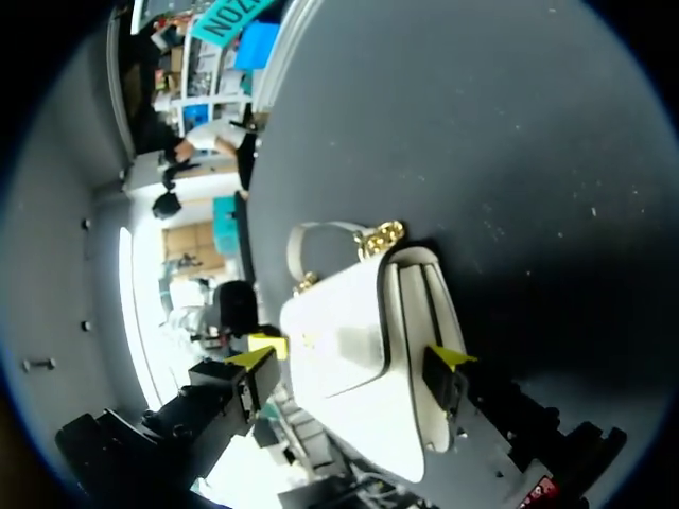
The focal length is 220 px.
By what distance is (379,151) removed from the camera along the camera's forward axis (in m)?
0.147

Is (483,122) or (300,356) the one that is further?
(300,356)

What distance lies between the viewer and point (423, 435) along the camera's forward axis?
0.078 m

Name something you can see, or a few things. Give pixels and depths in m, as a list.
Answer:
- bag [350,351]: 0.115 m

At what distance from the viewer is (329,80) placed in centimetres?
18.5

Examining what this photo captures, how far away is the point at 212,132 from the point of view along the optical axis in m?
1.408

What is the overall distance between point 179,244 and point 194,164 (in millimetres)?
1188

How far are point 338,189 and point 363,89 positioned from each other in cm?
9.6

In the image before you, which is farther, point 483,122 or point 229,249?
point 229,249

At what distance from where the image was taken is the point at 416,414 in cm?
8.1

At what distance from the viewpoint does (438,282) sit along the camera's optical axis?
11.3cm

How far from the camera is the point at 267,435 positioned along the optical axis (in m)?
2.196

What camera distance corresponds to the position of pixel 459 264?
0.109 m

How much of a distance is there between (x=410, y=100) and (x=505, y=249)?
10.7 centimetres

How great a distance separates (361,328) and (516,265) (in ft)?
0.263

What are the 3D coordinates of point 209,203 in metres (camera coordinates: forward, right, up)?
(2.679, -2.015, 0.864)

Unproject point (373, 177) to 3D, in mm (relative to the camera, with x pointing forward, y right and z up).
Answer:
(157, 17, 63)

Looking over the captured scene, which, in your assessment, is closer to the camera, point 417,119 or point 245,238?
point 417,119
